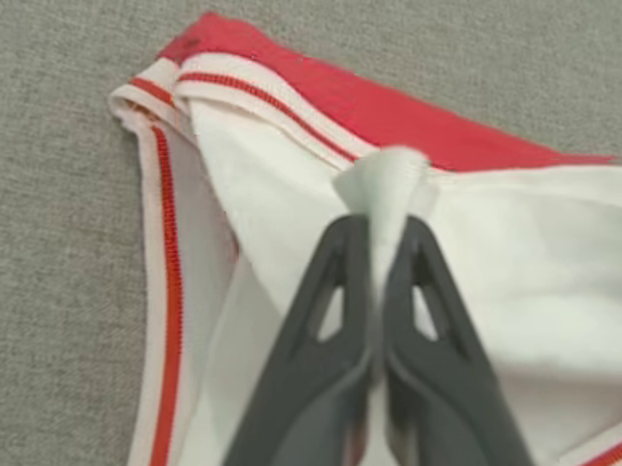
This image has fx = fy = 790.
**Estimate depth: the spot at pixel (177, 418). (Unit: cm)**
Roughly 16.9 centimeters.

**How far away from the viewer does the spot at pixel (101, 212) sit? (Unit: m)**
Looks like 0.190 meters.

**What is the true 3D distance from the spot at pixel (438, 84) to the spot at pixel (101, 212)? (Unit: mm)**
Just about 120 millimeters.

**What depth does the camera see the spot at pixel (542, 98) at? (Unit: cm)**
Estimated at 26.7 centimeters.

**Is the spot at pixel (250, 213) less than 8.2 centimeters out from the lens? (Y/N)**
N

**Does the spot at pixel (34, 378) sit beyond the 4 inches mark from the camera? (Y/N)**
Y

